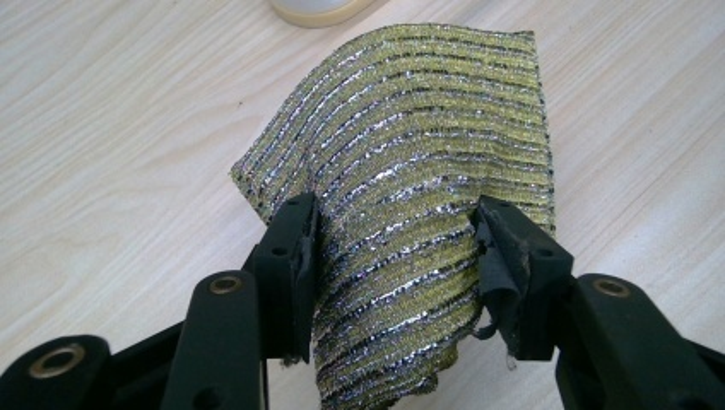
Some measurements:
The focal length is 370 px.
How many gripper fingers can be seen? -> Two
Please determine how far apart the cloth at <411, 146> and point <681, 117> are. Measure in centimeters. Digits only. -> 17.2
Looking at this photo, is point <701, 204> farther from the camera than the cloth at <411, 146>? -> yes
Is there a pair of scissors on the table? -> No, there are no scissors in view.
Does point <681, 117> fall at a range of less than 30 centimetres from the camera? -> yes
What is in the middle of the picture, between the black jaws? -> A striped, glittery cloth
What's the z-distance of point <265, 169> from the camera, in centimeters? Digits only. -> 12.8
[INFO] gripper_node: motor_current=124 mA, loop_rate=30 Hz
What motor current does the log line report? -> 124 mA
